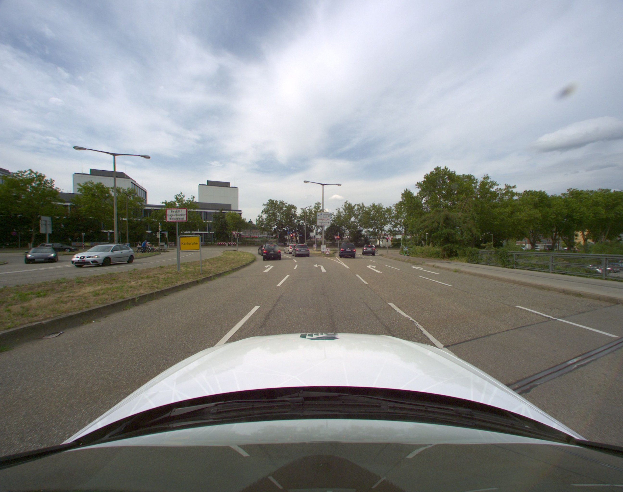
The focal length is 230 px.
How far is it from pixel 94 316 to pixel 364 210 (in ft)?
238

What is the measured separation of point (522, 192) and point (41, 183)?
116318mm

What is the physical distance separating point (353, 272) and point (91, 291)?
409 inches

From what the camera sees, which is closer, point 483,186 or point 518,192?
point 483,186

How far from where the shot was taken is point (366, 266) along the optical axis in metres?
16.2

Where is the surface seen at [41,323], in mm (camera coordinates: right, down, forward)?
(-4691, 1330, 3988)

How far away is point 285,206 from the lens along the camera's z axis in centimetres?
6396

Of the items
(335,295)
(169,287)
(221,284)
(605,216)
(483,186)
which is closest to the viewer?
(335,295)

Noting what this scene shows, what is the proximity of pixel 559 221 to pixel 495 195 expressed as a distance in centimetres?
3093

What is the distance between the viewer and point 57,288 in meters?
6.07

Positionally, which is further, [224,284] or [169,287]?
[224,284]

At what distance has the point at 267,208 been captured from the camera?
64.9 meters

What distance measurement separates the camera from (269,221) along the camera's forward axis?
64468 millimetres

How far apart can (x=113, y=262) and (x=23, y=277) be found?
249 inches

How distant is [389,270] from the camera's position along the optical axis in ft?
46.8

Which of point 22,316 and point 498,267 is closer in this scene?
point 22,316

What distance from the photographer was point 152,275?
29.6 ft

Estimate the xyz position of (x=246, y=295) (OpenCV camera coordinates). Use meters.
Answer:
(-2.08, 1.50, 7.00)

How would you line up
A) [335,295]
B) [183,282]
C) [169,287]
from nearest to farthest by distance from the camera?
[335,295] → [169,287] → [183,282]

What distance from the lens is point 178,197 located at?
5275 cm

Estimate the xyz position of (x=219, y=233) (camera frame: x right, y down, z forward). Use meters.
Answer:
(-24.62, -2.72, 59.72)

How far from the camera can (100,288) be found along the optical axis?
6.36m

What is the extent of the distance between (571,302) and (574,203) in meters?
97.7
